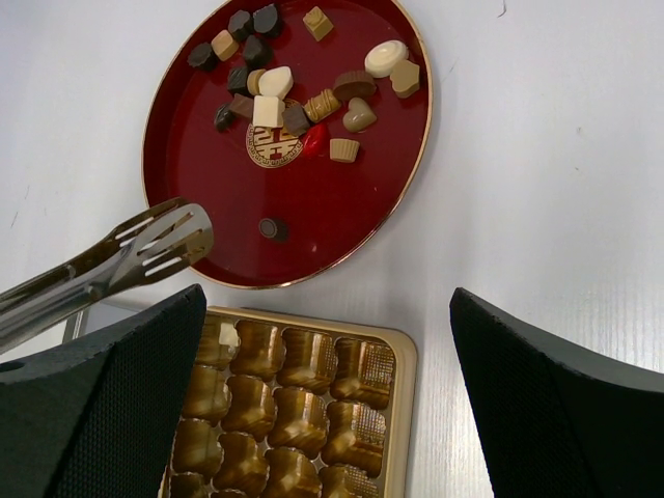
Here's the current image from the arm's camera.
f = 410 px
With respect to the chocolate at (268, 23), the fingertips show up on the right side of the frame.
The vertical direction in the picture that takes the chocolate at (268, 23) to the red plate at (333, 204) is down.
